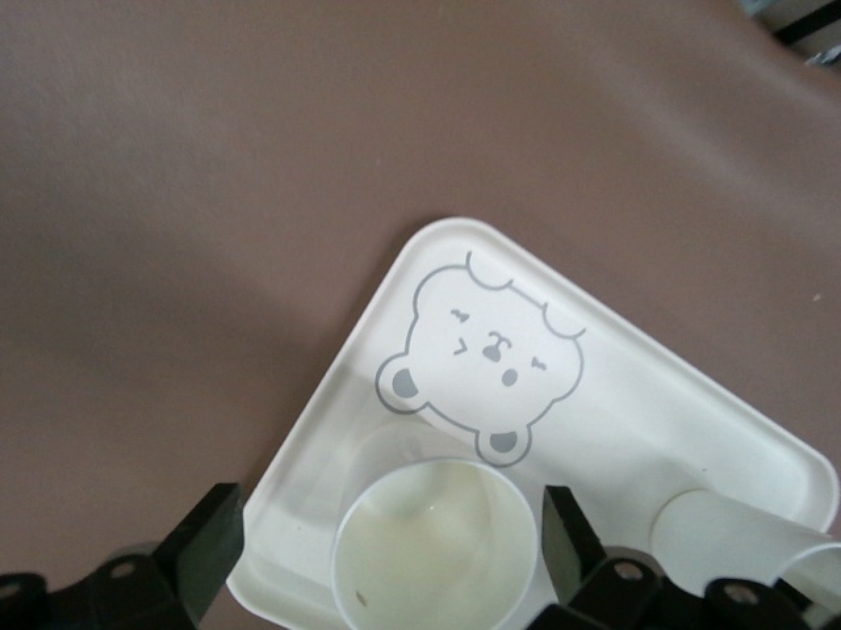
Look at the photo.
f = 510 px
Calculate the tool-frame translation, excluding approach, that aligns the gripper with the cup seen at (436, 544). Right 1.6 cm; down 5.3 cm
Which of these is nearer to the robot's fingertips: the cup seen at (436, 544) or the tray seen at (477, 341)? The cup
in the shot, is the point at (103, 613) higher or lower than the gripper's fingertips Lower
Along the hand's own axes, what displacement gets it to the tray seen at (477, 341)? Right 3.7 cm; up 4.2 cm; forward 10.3 cm
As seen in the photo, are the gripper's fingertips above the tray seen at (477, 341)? No
